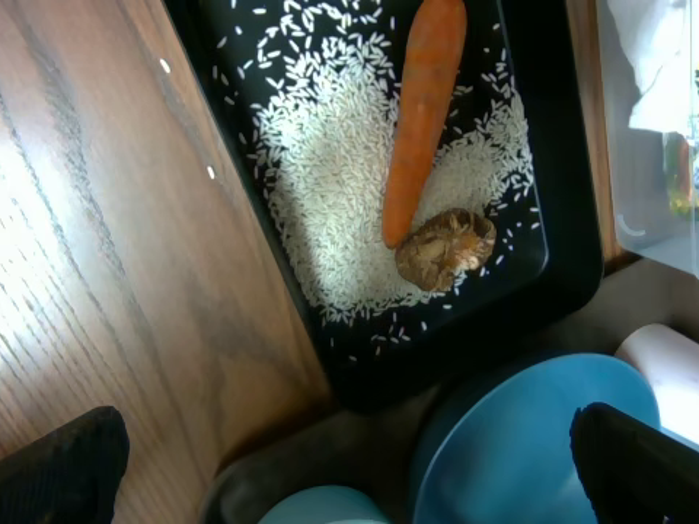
Could you work out how far sideways the hand needs to shift to line up with the shallow black tray at 511,300? Answer in cm. Answer in JSON. Positive means right.
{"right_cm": 11}
How far off are the gripper fingertips from the carrot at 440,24? Answer in cm. Answer in JSON.
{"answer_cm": 21}
sideways move needed to align with the light blue cup at 495,475? Answer in cm. Answer in JSON. Use signs: + is right.
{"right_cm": 12}
